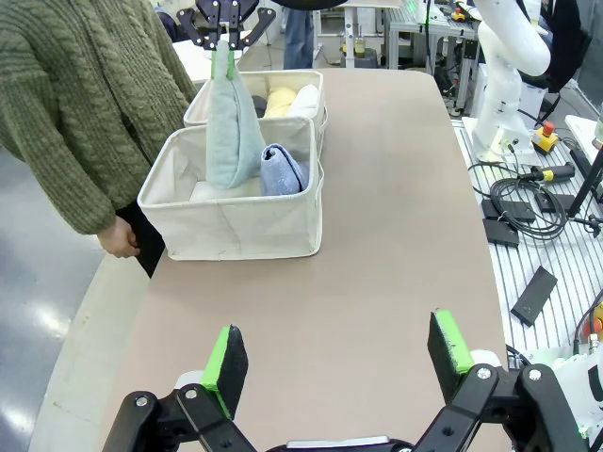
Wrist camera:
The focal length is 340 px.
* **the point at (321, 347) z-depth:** 19 inches
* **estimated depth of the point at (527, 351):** 21 inches
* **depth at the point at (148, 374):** 18 inches
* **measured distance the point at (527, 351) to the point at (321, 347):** 17 inches
